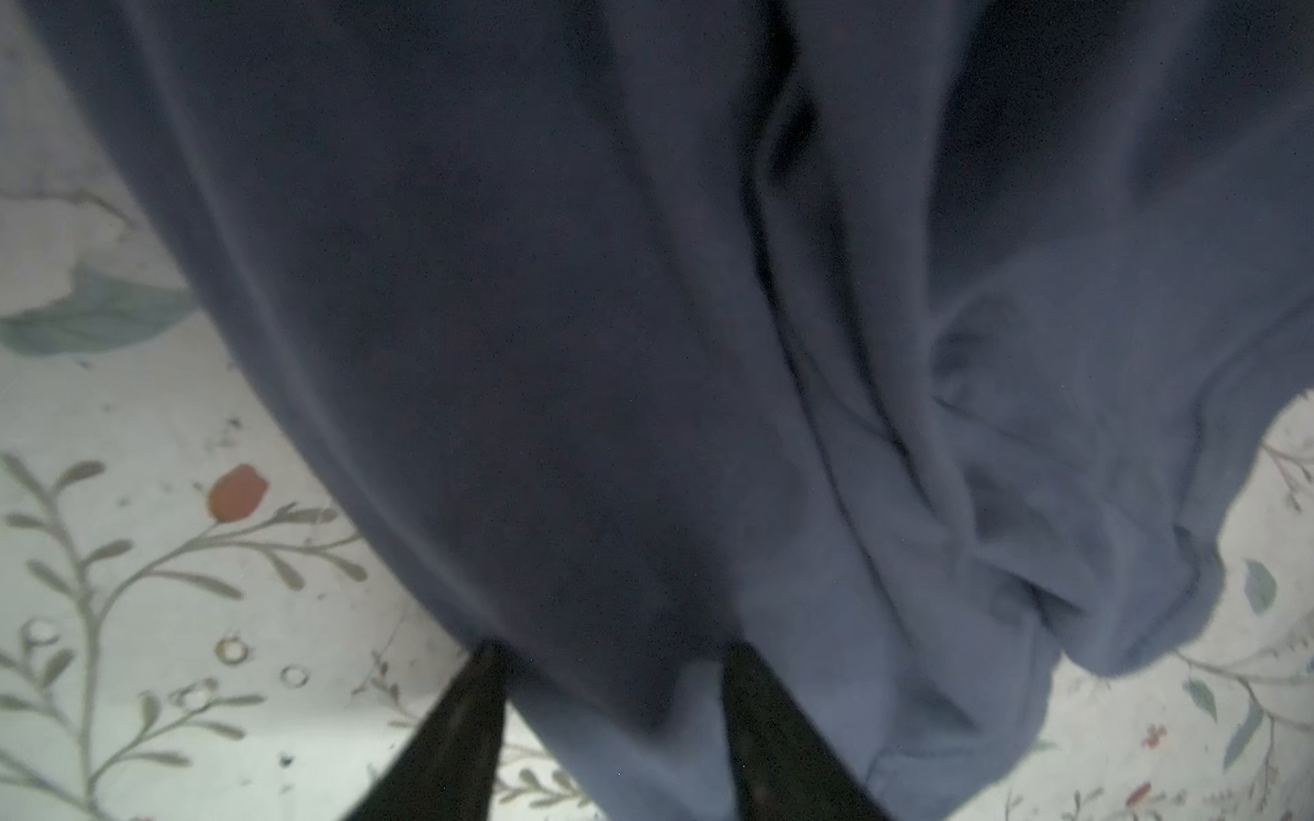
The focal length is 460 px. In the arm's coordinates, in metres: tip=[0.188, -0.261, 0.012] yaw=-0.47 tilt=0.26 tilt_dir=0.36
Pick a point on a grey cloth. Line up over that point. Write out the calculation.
Grey cloth: at (791, 326)
Where the gripper would land: (618, 673)
Offset right in the image: about 0.032 m
Offset up in the image: about 0.065 m
Image right, in the arm's axes = (cos(yaw), sin(yaw)) = (cos(-0.47), sin(-0.47)) = (0.892, -0.453)
Image up, in the arm's axes = (-sin(yaw), cos(yaw)) = (0.453, 0.892)
Move = offset right * image right + offset up * image up = 0.032 * (0.892, -0.453) + 0.065 * (0.453, 0.892) = (0.058, 0.043) m
Goal = tip + move = (0.188, -0.261) + (0.058, 0.043) = (0.246, -0.218) m
Distance to move = sqrt(0.058^2 + 0.043^2) = 0.072 m
Already lined up (within 0.02 m)? 0.072 >= 0.02, so no
